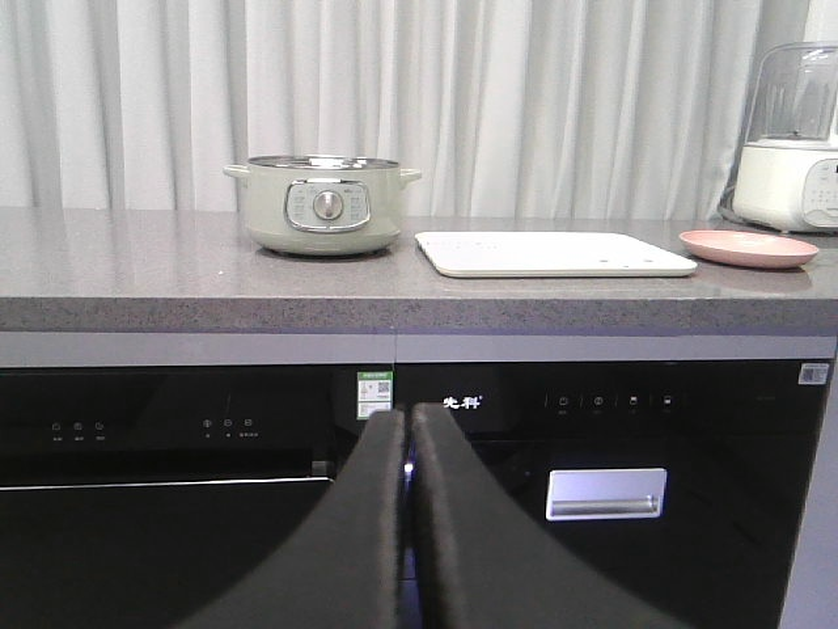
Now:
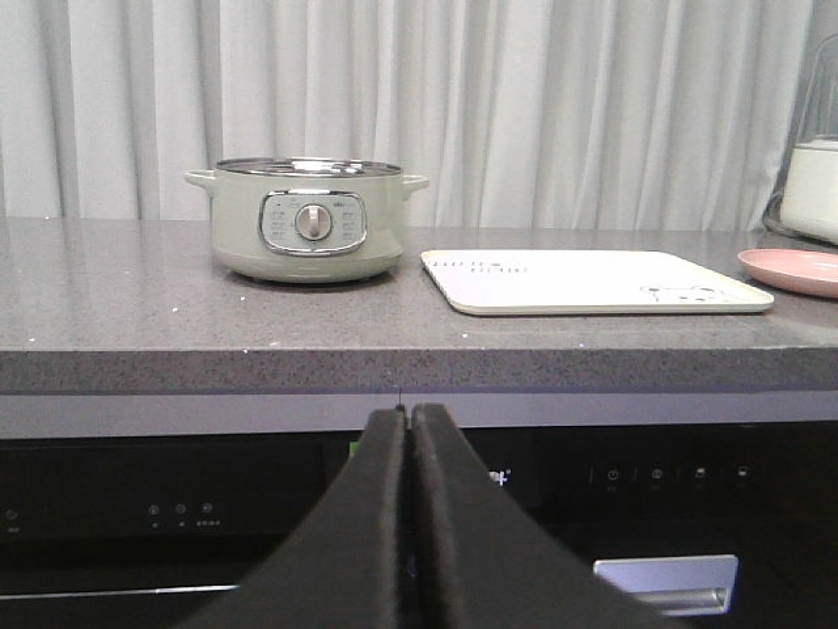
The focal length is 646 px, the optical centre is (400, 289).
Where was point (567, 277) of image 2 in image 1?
[536, 252]
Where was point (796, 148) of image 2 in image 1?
[745, 147]
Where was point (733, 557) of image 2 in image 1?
[663, 470]
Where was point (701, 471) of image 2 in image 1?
[634, 399]
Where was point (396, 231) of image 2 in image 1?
[394, 215]
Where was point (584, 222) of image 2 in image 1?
[561, 211]
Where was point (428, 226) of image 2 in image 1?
[425, 214]
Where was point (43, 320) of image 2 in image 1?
[121, 279]
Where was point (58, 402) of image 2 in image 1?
[138, 337]
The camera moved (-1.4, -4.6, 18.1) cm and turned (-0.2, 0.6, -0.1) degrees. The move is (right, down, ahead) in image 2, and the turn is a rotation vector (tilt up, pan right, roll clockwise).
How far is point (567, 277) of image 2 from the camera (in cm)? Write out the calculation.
Same point in image 1: (536, 252)
Lens distortion: small
Without the rotation = (536, 252) rotated by (0.2, -0.6, 0.1) degrees = (529, 250)
Parallax in x = 529 - 567 = -38 px
Pixels from centre = 529 - 400 = 129 px
Depth = (focal length · move right - pixels from centre · move ahead) / parallax = (646 · (-1.4) - 129 · 18.1) / (-38) = (-904.4 - 2334.9) / (-38) = -3239.3 / (-38) = 85.2 cm
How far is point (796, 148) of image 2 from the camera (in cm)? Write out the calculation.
Same point in image 1: (745, 147)
Lens distortion: small
Without the rotation = (745, 147) rotated by (0.2, -0.6, 0.1) degrees = (737, 146)
Parallax in x = 737 - 796 = -59 px
Pixels from centre = 737 - 400 = 337 px
Depth = (focal length · move right - pixels from centre · move ahead) / parallax = (646 · (-1.4) - 337 · 18.1) / (-59) = (-904.4 - 6099.7) / (-59) = -7004.1 / (-59) = 118.7 cm
